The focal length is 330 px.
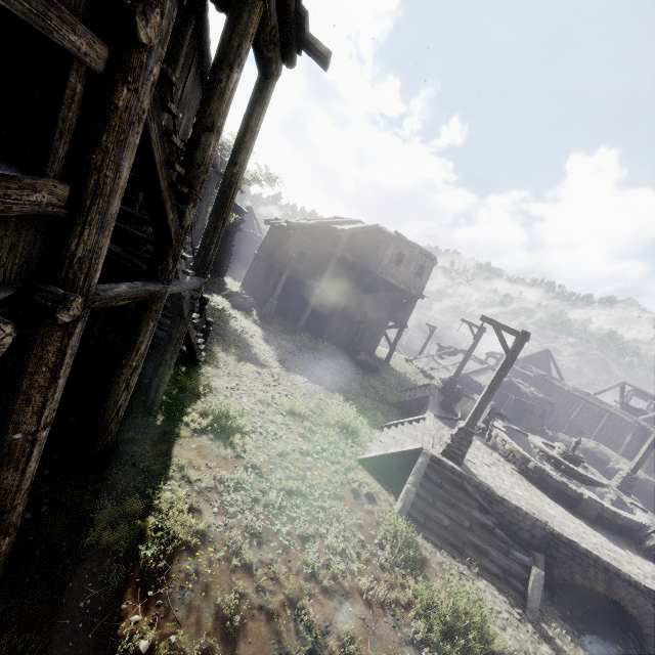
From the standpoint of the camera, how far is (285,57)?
707 cm

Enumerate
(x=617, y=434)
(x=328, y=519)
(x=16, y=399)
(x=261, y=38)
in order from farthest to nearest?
(x=617, y=434)
(x=328, y=519)
(x=261, y=38)
(x=16, y=399)

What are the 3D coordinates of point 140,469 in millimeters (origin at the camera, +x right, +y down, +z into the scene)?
(-3879, 2943, 6801)

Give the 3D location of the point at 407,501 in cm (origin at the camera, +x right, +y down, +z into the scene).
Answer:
(232, 503, 944)

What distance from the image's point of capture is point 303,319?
24.0 meters

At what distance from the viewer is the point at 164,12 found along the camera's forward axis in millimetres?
3086

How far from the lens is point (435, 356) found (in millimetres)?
35281

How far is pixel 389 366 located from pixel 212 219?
23104mm

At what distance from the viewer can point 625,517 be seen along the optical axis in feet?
37.0

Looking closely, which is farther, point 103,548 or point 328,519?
point 328,519

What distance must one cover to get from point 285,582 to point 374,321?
72.6 ft

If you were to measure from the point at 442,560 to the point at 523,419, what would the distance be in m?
24.8

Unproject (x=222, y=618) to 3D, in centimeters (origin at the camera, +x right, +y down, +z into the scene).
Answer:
(-163, 453, 509)

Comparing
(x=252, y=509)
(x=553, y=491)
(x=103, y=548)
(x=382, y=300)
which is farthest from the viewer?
(x=382, y=300)

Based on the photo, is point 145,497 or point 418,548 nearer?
point 145,497

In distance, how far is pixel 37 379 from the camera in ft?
11.7

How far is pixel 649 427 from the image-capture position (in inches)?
1214

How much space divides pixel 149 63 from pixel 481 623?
1002 centimetres

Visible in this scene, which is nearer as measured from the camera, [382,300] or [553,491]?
[553,491]

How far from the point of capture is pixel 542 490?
12242mm

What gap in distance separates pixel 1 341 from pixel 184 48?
7.88 metres

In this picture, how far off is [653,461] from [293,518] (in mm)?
38620

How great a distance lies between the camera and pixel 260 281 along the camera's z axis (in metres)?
26.4
